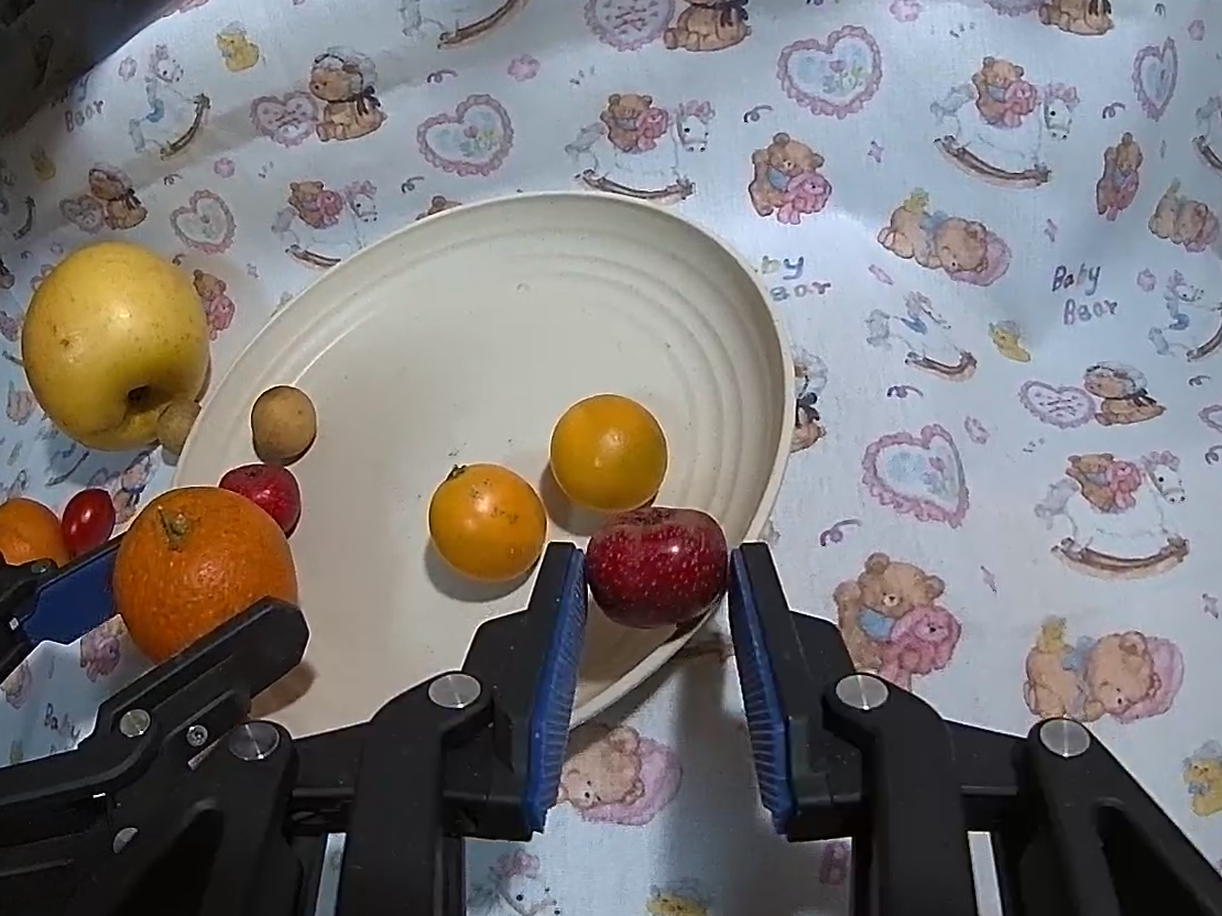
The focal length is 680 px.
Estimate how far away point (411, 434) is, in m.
0.20
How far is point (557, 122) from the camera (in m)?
0.23
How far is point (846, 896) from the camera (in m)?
0.10
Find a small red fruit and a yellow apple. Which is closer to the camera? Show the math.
Small red fruit: at (654, 567), depth ~ 11.4 cm
Yellow apple: at (116, 344), depth ~ 18.9 cm
Comparison: 11.4 < 18.9
Closer to the camera: small red fruit
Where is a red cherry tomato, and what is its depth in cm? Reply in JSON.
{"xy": [91, 518], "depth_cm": 19.9}
